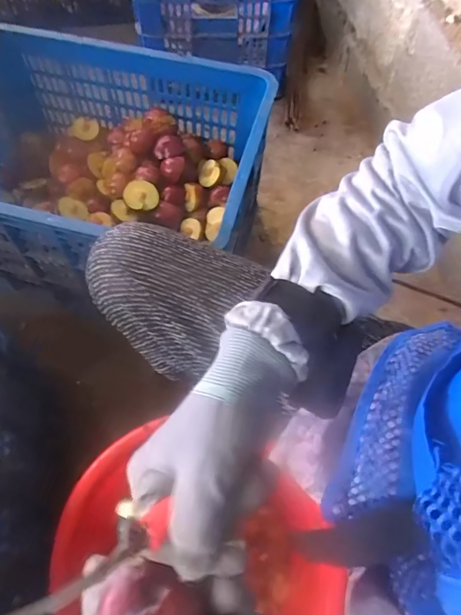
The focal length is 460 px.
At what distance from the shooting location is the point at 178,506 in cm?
24.2

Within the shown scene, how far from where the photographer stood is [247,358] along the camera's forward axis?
28.0 cm

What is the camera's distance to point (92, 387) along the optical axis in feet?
2.595

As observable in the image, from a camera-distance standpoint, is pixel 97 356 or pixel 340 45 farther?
pixel 340 45

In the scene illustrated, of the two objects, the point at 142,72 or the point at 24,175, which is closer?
the point at 142,72

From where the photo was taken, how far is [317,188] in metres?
1.003

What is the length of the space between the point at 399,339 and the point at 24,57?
0.792 meters

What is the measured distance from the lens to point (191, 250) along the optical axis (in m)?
0.423

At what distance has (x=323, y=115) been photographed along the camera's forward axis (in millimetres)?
1121

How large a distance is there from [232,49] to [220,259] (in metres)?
0.768

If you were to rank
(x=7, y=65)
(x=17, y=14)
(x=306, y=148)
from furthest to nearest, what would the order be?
(x=17, y=14), (x=306, y=148), (x=7, y=65)

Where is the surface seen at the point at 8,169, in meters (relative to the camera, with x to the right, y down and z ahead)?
(-0.464, -0.290, 0.917)

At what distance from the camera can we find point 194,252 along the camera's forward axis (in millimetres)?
423

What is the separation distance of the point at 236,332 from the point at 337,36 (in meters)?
1.088

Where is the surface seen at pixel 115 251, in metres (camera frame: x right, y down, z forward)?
(-0.106, -0.054, 0.415)

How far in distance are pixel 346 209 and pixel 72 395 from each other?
2.020 ft

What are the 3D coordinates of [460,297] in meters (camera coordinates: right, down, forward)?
(0.370, -0.023, 0.776)

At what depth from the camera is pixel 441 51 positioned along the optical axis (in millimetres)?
714

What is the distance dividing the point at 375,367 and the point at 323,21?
1.040 m

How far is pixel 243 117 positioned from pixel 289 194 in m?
0.249

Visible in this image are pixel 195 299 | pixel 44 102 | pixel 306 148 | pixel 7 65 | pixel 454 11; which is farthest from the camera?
pixel 306 148

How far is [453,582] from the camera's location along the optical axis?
200 millimetres

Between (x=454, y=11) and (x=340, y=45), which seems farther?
(x=340, y=45)
